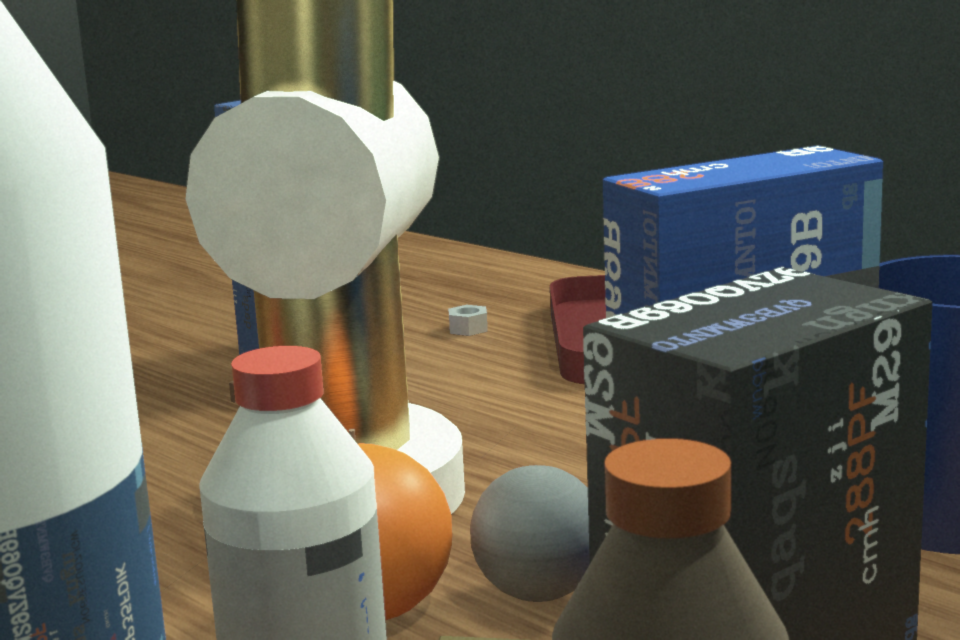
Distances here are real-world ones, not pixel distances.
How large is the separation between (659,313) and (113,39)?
112.04 inches

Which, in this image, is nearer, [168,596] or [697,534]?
[697,534]

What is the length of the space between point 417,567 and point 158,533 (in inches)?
6.97

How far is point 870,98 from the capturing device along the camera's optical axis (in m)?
3.217

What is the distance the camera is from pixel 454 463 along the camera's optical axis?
683mm

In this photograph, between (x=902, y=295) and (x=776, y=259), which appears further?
(x=776, y=259)

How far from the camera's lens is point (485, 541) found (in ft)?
1.919

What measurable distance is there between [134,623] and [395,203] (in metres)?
0.302

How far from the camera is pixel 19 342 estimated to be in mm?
317

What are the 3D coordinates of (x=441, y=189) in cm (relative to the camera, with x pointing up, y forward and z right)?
(29.4, 322.8, -8.7)

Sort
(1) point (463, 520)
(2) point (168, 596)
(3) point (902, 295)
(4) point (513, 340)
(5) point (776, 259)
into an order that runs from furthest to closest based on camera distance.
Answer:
1. (4) point (513, 340)
2. (1) point (463, 520)
3. (2) point (168, 596)
4. (5) point (776, 259)
5. (3) point (902, 295)

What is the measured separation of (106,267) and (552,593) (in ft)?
0.983

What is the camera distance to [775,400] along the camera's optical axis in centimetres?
41.1

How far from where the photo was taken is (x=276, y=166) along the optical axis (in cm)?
61.4

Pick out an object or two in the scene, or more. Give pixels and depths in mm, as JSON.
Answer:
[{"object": "ball", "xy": [532, 533], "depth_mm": 575}, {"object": "bottle", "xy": [290, 511], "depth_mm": 470}]

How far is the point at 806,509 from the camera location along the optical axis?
43.1 cm

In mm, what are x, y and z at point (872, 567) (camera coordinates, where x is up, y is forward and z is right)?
(-79, 459, 126)

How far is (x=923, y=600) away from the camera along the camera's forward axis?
59.0 cm
